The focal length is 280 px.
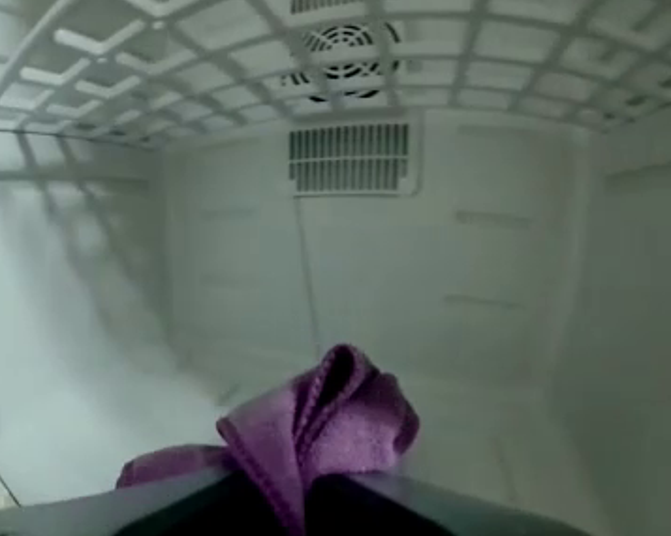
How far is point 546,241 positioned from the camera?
0.177 metres

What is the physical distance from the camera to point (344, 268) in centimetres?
21.5

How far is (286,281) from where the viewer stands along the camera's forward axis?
228mm

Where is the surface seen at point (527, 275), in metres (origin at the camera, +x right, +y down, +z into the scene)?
(0.132, 0.001, 0.183)

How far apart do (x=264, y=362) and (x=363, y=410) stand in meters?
0.170

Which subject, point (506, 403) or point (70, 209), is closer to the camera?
point (70, 209)

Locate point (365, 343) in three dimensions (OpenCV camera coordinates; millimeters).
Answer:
(24, 58, 218)

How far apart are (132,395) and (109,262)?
0.124 metres

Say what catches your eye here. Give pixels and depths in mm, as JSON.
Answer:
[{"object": "vent grille", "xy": [352, 153], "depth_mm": 205}, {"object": "bunched purple cloth", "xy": [324, 422], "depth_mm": 86}]

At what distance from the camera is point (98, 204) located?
0.582 feet

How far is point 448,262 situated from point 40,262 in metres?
0.282

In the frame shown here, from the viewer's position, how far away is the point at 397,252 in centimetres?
20.5

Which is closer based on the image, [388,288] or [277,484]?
[277,484]

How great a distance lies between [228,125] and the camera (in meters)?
0.213

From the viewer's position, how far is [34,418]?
113 millimetres

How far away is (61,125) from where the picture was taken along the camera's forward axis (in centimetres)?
13.0

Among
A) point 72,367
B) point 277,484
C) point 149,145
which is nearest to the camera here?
point 277,484

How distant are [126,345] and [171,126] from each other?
0.617ft
